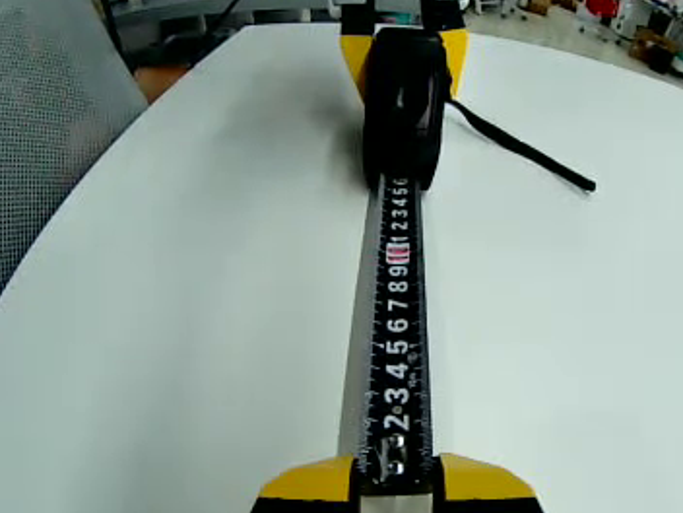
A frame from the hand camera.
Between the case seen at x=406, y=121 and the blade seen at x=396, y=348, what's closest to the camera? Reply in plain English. Of the two, the case seen at x=406, y=121 and the blade seen at x=396, y=348, the one nearest the camera is the blade.
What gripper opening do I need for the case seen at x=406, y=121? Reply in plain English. Side to side, the width of the case seen at x=406, y=121 is about 45 mm.
